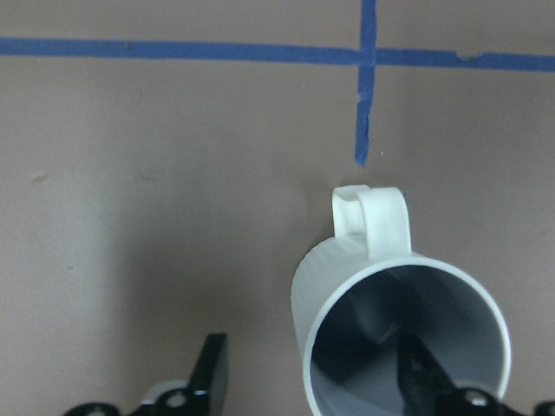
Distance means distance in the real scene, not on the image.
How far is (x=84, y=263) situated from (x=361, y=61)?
20.4cm

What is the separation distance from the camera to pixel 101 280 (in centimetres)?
24.1

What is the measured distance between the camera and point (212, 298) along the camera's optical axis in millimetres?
246

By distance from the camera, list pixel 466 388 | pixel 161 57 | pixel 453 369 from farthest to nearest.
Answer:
1. pixel 161 57
2. pixel 453 369
3. pixel 466 388

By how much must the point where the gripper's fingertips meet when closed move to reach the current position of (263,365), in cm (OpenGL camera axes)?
(-2.3, -4.0, -9.2)

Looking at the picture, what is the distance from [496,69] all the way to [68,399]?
33.1 centimetres

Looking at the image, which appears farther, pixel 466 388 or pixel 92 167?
pixel 92 167

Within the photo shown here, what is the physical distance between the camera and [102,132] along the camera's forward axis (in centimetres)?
23.3

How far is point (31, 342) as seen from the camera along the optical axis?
24.2 centimetres

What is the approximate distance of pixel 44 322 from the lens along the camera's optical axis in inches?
9.52

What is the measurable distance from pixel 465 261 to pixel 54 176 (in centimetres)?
25.5

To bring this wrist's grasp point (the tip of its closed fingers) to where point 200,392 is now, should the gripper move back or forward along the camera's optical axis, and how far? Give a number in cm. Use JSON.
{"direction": "back", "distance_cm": 4.7}

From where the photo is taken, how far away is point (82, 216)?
0.237 metres

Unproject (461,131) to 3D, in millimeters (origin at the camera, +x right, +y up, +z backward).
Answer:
(111, 48, -246)

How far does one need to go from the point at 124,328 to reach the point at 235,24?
19.3 cm

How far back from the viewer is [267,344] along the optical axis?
0.251 metres

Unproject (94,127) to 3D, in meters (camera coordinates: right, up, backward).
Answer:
(-0.107, 0.047, -0.233)

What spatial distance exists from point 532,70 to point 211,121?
197 millimetres

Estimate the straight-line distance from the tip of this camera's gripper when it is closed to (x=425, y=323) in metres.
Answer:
0.087

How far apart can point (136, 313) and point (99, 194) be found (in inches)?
2.95

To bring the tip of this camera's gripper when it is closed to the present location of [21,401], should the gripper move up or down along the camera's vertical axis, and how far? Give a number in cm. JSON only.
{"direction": "down", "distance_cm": 6.1}

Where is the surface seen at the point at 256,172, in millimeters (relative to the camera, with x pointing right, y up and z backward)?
(-14, 22, -241)

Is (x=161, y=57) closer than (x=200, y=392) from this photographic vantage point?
No

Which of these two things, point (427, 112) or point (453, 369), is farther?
point (427, 112)

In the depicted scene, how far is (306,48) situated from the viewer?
236mm

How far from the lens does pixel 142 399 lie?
0.248 metres

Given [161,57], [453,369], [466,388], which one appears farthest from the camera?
[161,57]
